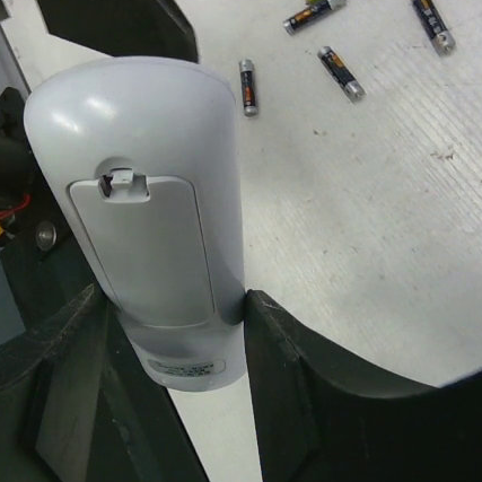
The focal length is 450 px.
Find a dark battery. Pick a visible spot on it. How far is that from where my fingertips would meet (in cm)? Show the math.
Where the fingertips would meet: at (175, 299), depth: about 14.9 cm
Dark battery: at (330, 59), depth: about 29.8 cm
Ahead = object depth - fingertip depth = 29.8 - 14.9 = 14.9 cm
Right of the fingertips: about 10.2 cm
Down from the fingertips: about -14.3 cm
Distance = sqrt(ahead^2 + right^2 + down^2) = sqrt(14.9^2 + 10.2^2 + (-14.3)^2) = 23.0 cm
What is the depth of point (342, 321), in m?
0.294
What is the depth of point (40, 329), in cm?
10.3
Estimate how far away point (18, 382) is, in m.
0.070
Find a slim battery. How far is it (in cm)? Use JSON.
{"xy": [335, 1], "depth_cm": 29.8}
